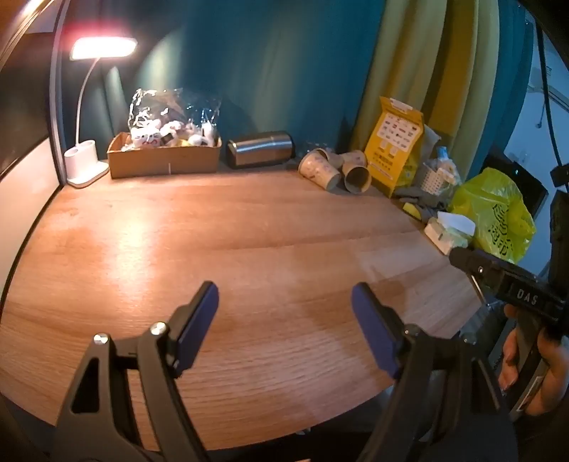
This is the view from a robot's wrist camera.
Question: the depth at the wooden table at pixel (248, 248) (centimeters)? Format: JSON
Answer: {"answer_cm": 29.5}

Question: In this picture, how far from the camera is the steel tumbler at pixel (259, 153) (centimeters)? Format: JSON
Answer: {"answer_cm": 46.3}

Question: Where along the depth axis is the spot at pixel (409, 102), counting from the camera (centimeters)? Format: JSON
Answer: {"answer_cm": 52.8}

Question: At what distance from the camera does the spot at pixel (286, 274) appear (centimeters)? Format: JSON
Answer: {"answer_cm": 27.5}

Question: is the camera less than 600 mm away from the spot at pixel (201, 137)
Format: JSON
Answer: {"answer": true}

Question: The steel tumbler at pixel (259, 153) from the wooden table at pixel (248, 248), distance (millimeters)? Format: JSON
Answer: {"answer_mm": 259}

